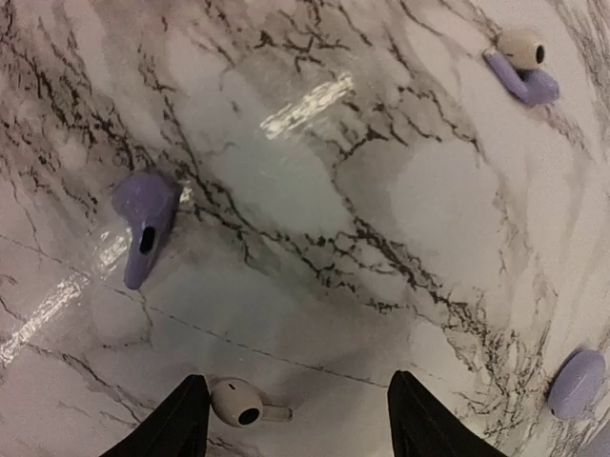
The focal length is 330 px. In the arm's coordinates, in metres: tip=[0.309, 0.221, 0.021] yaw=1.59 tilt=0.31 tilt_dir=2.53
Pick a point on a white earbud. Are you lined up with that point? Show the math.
White earbud: pixel (238, 405)
Spot straight below the gripper: (293, 371)
Gap right in the picture ≈ -0.020 m
Gap up in the picture ≈ -0.003 m
Picture right, in the arm's axes = (cos(yaw), sin(yaw)) = (cos(1.59), sin(1.59)) = (-0.019, 1.000)
Picture up, in the arm's axes = (-sin(yaw), cos(yaw)) = (-1.000, -0.019)
Move = gap right * picture right + gap up * picture up = -0.020 * (-0.019, 1.000) + (-0.003) * (-1.000, -0.019) = (0.003, -0.020) m
Goal = tip + move = (0.309, 0.221) + (0.003, -0.020) = (0.312, 0.201) m
Distance to move = sqrt(0.003^2 + (-0.020)^2) = 0.02022 m
Lined up (within 0.02 m)? 0.02022 >= 0.02, so no
